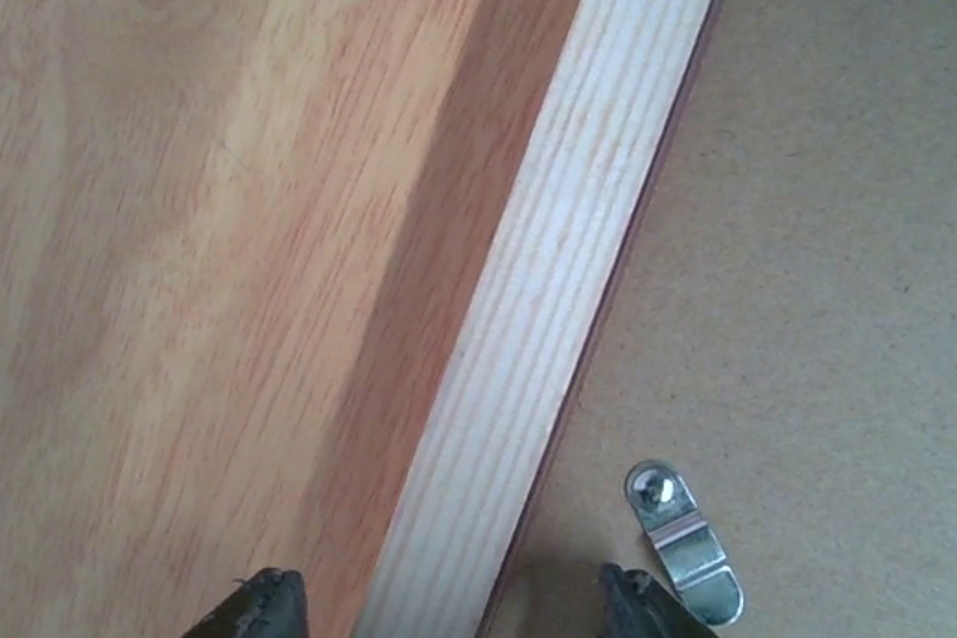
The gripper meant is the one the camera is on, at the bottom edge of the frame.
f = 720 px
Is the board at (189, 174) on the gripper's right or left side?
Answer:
left
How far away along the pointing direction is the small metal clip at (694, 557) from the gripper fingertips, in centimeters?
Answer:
0.5 cm
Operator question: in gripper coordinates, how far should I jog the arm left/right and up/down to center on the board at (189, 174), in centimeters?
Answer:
left 4.4 cm and up 4.7 cm
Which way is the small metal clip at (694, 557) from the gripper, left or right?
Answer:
right
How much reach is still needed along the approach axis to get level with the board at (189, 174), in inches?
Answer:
1.9 in
